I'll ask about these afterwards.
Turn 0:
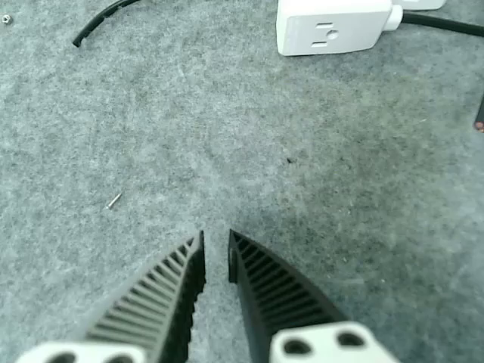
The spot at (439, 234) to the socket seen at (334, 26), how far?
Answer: approximately 10 cm
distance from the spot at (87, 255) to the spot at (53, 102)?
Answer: approximately 9 cm
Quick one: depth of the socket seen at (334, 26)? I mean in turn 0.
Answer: approximately 16 cm
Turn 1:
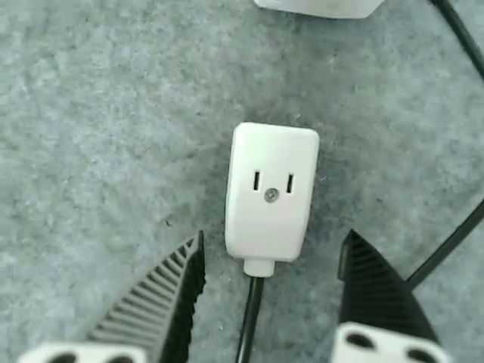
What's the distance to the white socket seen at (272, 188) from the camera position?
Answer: approximately 12 cm
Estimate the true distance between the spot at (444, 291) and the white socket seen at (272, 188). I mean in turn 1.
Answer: approximately 10 cm
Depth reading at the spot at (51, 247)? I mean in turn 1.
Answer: approximately 14 cm
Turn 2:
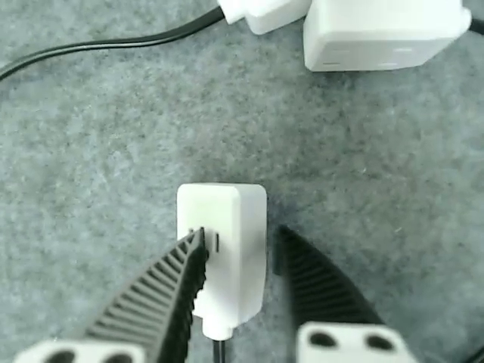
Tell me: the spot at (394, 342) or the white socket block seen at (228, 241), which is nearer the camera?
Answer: the spot at (394, 342)
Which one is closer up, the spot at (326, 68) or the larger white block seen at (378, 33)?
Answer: the larger white block seen at (378, 33)
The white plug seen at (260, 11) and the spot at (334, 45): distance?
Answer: approximately 3 cm
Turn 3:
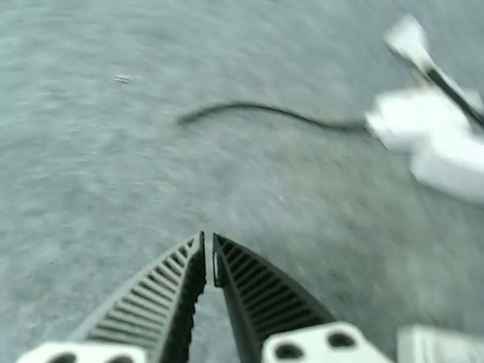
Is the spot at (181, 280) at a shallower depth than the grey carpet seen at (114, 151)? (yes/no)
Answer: yes
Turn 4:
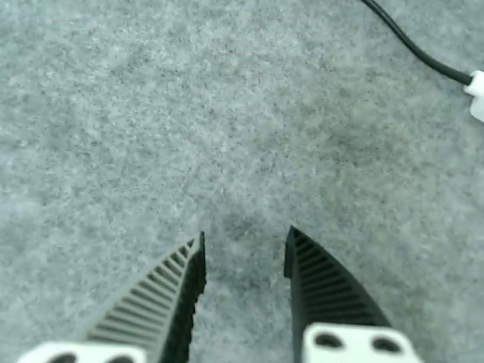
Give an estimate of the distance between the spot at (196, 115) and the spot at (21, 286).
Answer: approximately 10 cm
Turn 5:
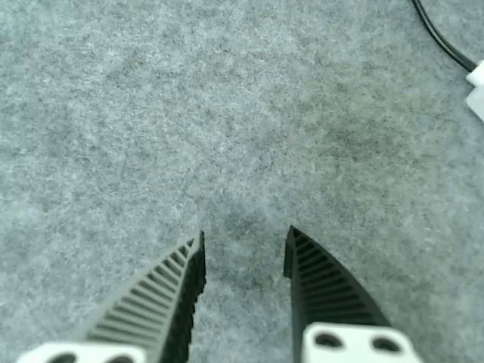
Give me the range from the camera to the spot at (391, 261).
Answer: approximately 16 cm
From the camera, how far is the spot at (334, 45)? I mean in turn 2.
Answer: approximately 12 cm
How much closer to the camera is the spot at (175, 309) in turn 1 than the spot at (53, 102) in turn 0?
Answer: 10 cm
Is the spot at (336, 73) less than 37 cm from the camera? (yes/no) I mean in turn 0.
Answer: yes
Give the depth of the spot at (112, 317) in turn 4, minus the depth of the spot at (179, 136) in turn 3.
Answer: -14 cm
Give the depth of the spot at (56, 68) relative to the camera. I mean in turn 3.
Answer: approximately 25 cm
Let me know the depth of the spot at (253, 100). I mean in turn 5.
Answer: approximately 16 cm
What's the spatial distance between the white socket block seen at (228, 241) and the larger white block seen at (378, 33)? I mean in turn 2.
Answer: approximately 9 cm
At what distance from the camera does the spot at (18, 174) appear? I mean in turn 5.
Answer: approximately 15 cm
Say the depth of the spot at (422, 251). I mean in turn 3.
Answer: approximately 20 cm
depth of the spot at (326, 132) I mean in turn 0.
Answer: approximately 16 cm
